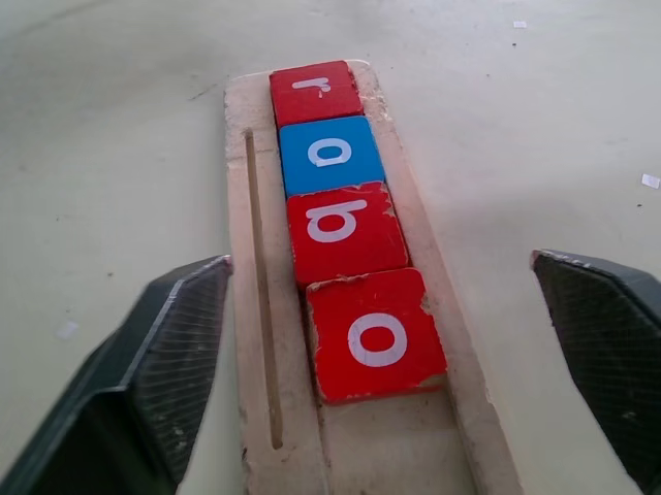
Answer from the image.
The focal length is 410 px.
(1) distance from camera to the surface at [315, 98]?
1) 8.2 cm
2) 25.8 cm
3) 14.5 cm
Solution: 3)
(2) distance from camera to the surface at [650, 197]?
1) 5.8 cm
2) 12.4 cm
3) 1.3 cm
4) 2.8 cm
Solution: 2)
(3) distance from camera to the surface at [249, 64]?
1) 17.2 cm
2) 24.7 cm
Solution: 1)
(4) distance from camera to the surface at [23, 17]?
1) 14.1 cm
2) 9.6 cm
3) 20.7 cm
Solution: 3)
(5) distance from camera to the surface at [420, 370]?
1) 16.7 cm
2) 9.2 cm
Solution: 2)
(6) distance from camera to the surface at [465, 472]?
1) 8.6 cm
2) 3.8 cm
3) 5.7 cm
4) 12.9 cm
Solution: 1)
